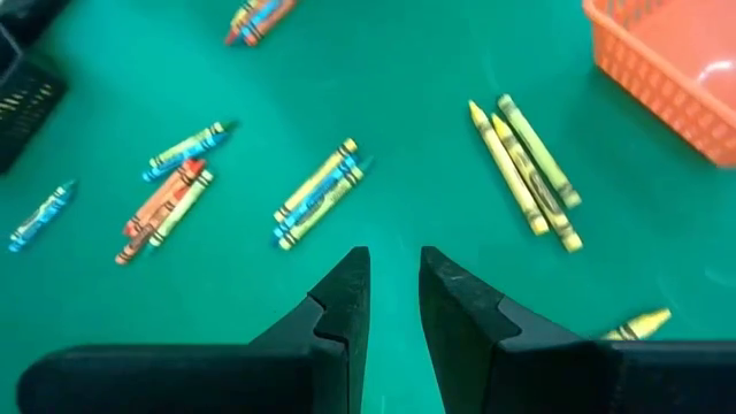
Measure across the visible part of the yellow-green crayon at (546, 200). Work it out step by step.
Real size ≈ 9.3 cm
Opposite edges: (492, 114), (577, 250)
Apparent size = sqrt((577 - 492)^2 + (250 - 114)^2) = 160 px
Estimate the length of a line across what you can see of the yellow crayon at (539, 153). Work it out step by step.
Real size ≈ 7.7 cm
Opposite edges: (501, 98), (575, 205)
Apparent size = sqrt((575 - 501)^2 + (205 - 98)^2) = 130 px
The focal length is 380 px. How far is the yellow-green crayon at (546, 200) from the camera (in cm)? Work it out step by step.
Distance from the camera = focal length * real size / apparent size = 380 * 9.3 / 160 = 22.1 cm
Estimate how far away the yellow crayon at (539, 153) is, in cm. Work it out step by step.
Distance from the camera = focal length * real size / apparent size = 380 * 7.7 / 130 = 22.5 cm
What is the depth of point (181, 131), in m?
0.330
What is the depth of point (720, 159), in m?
0.185
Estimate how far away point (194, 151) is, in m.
0.314
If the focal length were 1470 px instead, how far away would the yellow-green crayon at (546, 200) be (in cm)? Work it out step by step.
Distance from the camera = focal length * real size / apparent size = 1470 * 9.3 / 160 = 85.4 cm
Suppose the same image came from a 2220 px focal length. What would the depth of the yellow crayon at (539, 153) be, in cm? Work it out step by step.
Distance from the camera = focal length * real size / apparent size = 2220 * 7.7 / 130 = 131.5 cm
